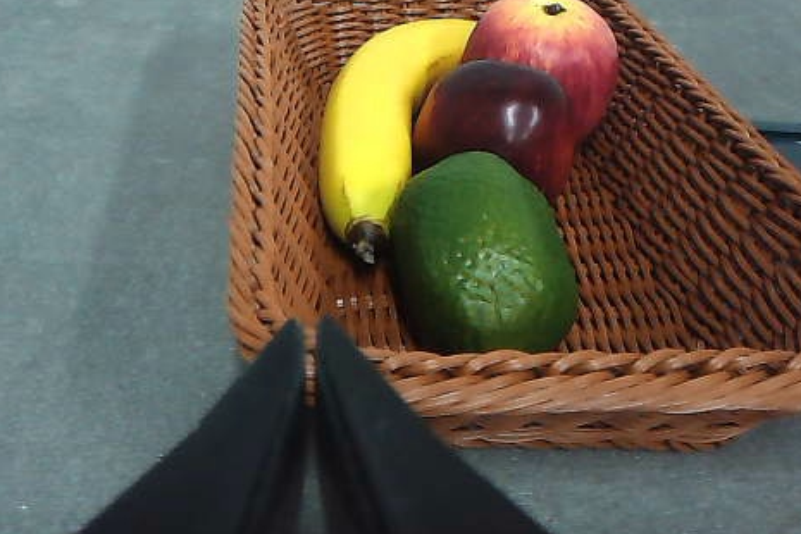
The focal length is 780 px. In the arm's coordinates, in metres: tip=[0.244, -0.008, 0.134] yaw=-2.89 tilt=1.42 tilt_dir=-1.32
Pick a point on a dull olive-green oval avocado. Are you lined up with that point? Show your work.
Dull olive-green oval avocado: at (483, 273)
Spot straight below the gripper: below the image
Error right in the image ≈ 0.053 m
Error up in the image ≈ 0.098 m
Image right, in the arm's axes = (cos(yaw), sin(yaw)) = (cos(-2.89), sin(-2.89)) = (-0.969, -0.249)
Image up, in the arm's axes = (-sin(yaw), cos(yaw)) = (0.249, -0.969)
Move = error right × image right + error up × image up = 0.053 × (-0.969, -0.249) + 0.098 × (0.249, -0.969) = (-0.027, -0.108) m
Goal = tip + move = (0.244, -0.008) + (-0.027, -0.108) = (0.217, -0.116) m
Length of the move = √((-0.027)² + (-0.108)²) = 0.111 m
Lined up (within 0.02 m)? 0.111 ≥ 0.02, so no
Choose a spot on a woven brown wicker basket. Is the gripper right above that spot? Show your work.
Woven brown wicker basket: at (708, 255)
Spot straight below the gripper: below the image
Error right in the image ≈ 0.146 m
Error up in the image ≈ 0.140 m
Image right, in the arm's axes = (cos(yaw), sin(yaw)) = (cos(-2.89), sin(-2.89)) = (-0.969, -0.249)
Image up, in the arm's axes = (-sin(yaw), cos(yaw)) = (0.249, -0.969)
Move = error right × image right + error up × image up = 0.146 × (-0.969, -0.249) + 0.140 × (0.249, -0.969) = (-0.107, -0.172) m
Goal = tip + move = (0.244, -0.008) + (-0.107, -0.172) = (0.137, -0.180) m
Length of the move = √((-0.107)² + (-0.172)²) = 0.203 m
Lined up (within 0.02 m)? 0.203 ≥ 0.02, so no
